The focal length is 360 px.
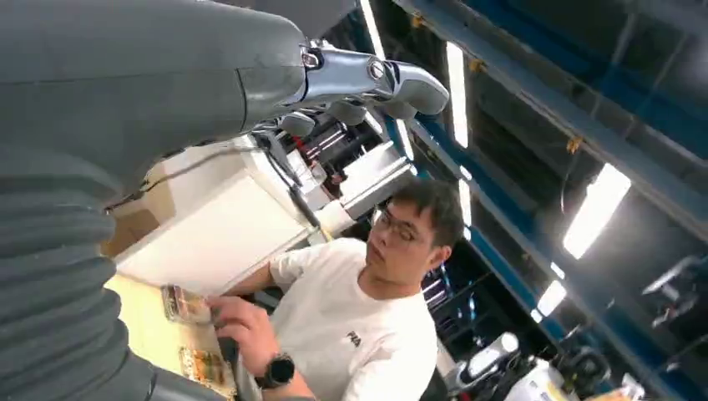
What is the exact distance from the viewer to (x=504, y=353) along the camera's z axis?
5.924ft

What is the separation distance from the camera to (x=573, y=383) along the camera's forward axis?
1.714 metres

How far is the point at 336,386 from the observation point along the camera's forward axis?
0.684 m

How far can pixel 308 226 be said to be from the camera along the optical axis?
636 mm

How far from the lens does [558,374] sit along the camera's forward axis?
1734 millimetres
